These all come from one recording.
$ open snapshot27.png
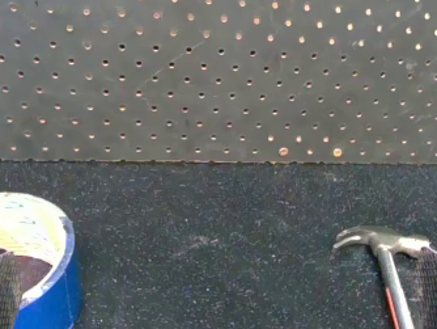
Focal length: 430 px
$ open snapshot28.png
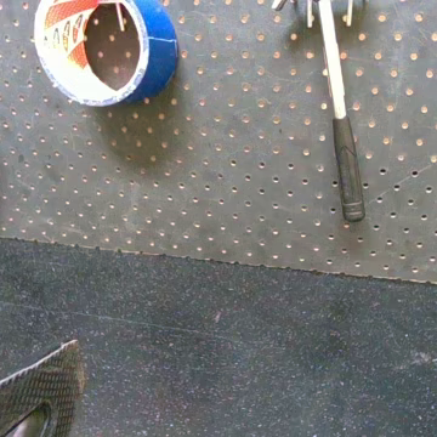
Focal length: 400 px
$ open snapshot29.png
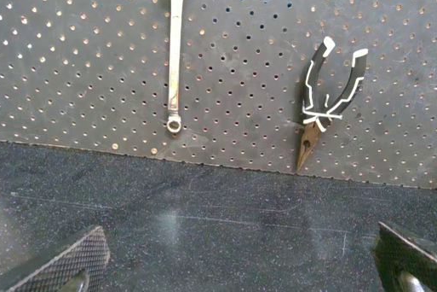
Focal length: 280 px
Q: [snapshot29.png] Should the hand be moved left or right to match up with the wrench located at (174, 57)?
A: Left
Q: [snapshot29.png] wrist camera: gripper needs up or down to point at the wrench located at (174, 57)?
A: Up
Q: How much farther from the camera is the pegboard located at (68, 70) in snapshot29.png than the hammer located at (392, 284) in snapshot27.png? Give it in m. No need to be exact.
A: 0.06 metres
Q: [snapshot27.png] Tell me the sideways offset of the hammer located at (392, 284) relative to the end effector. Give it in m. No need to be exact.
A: Right 0.11 metres
